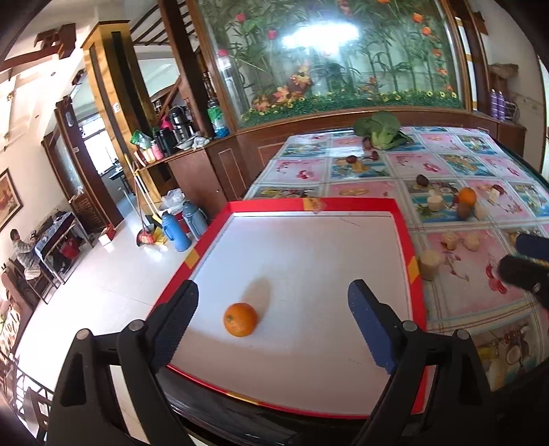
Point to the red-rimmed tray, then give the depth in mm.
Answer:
(401, 233), 219 mm

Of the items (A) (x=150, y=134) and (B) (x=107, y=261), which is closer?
(A) (x=150, y=134)

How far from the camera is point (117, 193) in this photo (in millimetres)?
3277

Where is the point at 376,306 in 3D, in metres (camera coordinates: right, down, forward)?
(0.046, 0.035, 0.080)

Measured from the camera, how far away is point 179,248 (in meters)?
1.687

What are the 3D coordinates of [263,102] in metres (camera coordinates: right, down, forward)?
(-0.065, -0.866, 1.299)

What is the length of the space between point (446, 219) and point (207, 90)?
5.758 ft

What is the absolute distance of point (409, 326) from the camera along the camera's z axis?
0.064 m

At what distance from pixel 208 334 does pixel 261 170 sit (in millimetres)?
1477

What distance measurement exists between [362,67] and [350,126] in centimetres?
44.7

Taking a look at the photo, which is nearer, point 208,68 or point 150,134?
point 208,68

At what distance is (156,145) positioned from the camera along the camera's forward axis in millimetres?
1463

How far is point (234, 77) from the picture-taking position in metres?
1.225

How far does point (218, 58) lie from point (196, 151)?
2.433ft

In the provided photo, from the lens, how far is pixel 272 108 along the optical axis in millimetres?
1303

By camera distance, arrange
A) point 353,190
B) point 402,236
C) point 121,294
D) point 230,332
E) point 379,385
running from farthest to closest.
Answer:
1. point 121,294
2. point 353,190
3. point 402,236
4. point 230,332
5. point 379,385

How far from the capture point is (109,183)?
3.144 m

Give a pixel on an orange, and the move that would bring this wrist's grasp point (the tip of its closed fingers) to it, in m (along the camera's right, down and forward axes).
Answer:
(240, 319), offset (-0.028, 0.048, 0.043)

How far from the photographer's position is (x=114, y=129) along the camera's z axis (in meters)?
1.511
